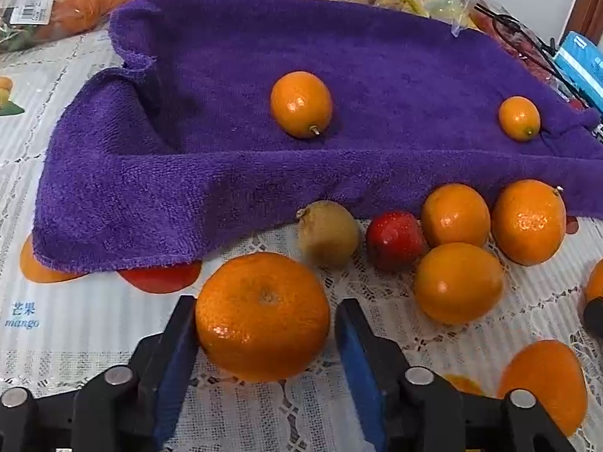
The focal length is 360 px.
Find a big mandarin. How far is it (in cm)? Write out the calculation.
Location: (263, 315)
Endpoints: (196, 322), (330, 311)
Span in pixels = √((330 − 196)² + (322 − 311)²) = 134 px
True span ≈ 4.0 cm
Depth = focal length × true span / span in pixels = 360 × 4.0 / 134 = 10.7 cm
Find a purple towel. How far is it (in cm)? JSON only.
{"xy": [215, 159], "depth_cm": 11.9}
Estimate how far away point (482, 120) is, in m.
0.23
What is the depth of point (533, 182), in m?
0.14
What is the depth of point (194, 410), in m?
0.10
